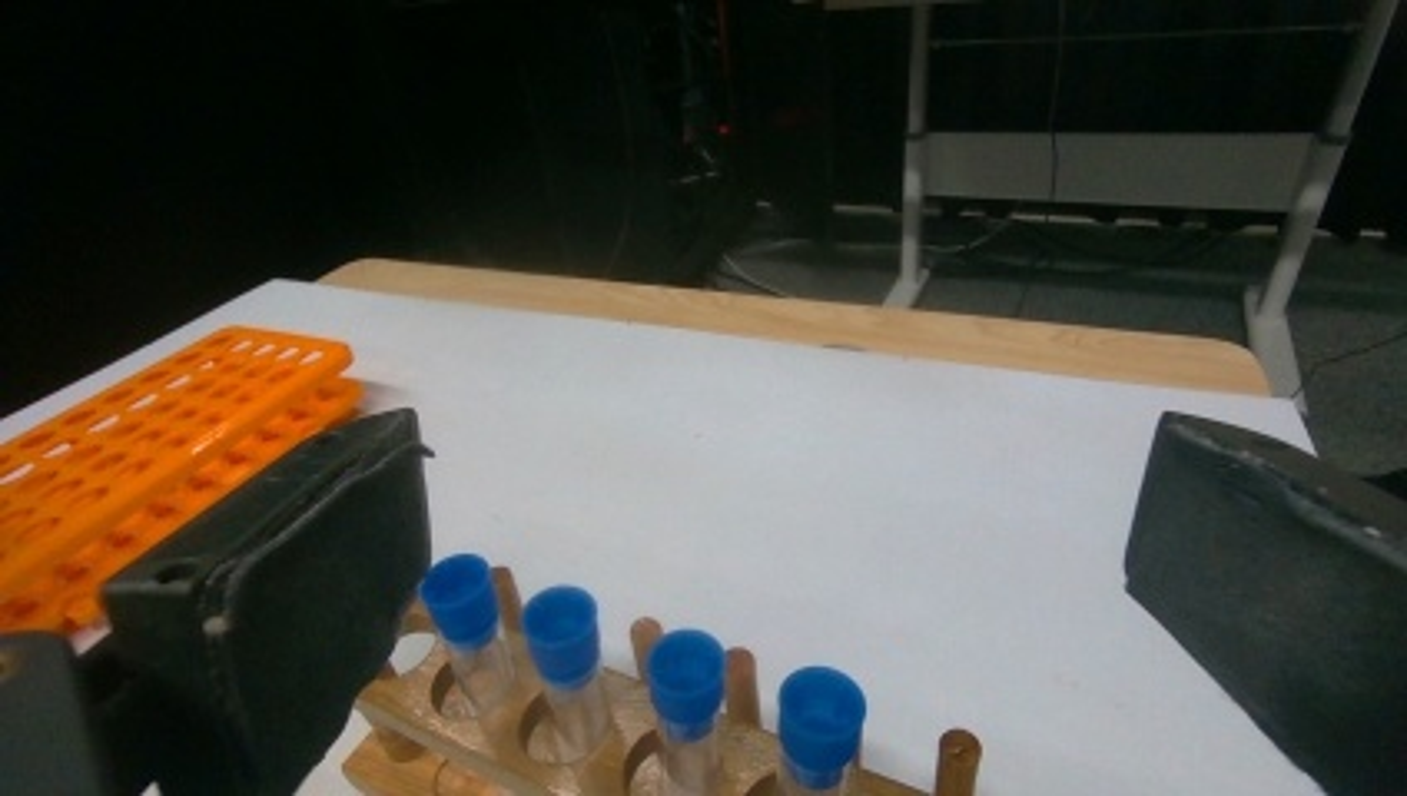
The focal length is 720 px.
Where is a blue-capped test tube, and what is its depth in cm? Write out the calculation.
Pixel: (685, 655)
Edges: (658, 713), (718, 713)
Span in the image = 718 - 658 = 60 px
True span: about 1.2 cm
Depth = focal length * true span / span in the image = 720 * 1.2 / 60 = 14.4 cm
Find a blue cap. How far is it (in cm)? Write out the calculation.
Pixel: (559, 615)
Edges: (556, 587), (567, 686)
Span in the image = sqrt((567 - 556)^2 + (686 - 587)^2) = 100 px
True span: about 2.1 cm
Depth = focal length * true span / span in the image = 720 * 2.1 / 100 = 15.1 cm
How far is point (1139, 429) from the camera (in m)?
0.37
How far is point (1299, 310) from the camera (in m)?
1.57
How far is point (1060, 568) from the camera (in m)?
0.30
